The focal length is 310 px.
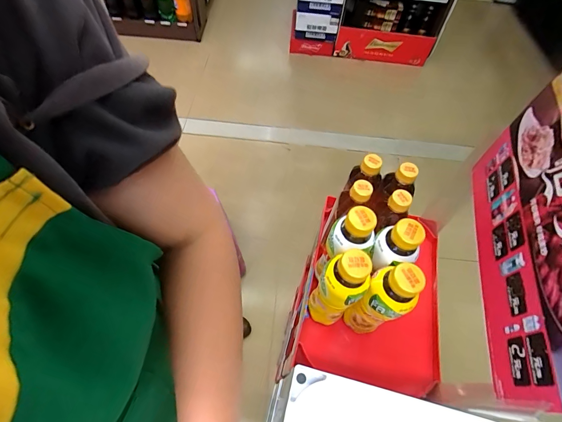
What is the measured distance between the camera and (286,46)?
2569 mm

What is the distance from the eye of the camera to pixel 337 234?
1.447 ft

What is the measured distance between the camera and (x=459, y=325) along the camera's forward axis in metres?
1.35

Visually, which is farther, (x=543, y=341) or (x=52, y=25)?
(x=543, y=341)

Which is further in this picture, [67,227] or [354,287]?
[354,287]

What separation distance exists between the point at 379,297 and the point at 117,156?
1.164ft

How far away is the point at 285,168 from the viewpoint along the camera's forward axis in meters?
1.63

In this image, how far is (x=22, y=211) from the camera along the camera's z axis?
0.424ft

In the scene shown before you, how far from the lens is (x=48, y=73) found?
0.14 m

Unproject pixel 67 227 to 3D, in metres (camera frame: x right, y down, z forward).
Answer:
(-0.101, 0.008, 0.145)

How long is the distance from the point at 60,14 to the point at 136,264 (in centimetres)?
12.9

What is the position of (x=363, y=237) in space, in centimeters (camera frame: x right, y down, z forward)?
(11.2, 3.6, 41.6)

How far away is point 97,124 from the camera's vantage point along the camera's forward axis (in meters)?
0.15

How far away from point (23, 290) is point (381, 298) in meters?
0.37

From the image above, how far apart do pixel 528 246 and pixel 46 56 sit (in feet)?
1.40

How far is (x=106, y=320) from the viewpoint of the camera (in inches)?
6.45

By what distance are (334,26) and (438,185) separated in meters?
1.15

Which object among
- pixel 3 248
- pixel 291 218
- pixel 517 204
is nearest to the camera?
pixel 3 248

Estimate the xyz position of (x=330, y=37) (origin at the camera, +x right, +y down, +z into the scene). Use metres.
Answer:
(0.316, -1.118, 1.969)

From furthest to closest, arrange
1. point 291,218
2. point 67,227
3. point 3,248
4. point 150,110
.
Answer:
point 291,218 > point 150,110 > point 67,227 > point 3,248

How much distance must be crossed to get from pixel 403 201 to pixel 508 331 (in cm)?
19.5

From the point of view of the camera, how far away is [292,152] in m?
1.62

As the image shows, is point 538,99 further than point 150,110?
Yes
